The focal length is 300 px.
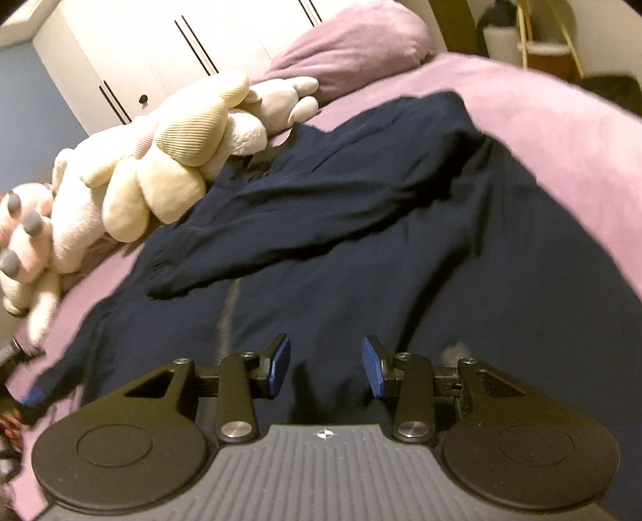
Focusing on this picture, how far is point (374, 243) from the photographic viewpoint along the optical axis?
22.3cm

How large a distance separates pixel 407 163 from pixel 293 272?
13.6 centimetres

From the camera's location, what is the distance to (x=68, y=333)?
1.726 feet

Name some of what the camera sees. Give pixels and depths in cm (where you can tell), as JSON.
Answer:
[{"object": "side stand", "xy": [542, 43]}, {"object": "pink bed", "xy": [581, 132]}, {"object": "pink pillow", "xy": [353, 48], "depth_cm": 60.9}, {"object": "large navy jacket", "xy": [401, 248]}]

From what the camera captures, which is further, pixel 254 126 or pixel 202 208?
pixel 254 126

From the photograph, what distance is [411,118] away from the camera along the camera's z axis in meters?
0.296

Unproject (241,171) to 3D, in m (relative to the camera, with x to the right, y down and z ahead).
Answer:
(-0.140, -0.170, 0.480)

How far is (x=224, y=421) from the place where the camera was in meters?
0.060

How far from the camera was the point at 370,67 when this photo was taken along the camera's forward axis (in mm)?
622

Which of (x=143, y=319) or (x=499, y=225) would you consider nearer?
(x=499, y=225)

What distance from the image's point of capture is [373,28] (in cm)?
57.7

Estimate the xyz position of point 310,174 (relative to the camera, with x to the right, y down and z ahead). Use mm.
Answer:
(-16, -117, 352)

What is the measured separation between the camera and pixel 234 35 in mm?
1511

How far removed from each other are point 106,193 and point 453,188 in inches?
31.99

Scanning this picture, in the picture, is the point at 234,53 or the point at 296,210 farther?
the point at 234,53

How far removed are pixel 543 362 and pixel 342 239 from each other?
177 millimetres

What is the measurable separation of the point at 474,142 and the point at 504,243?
0.100 m

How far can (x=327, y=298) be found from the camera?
0.637ft
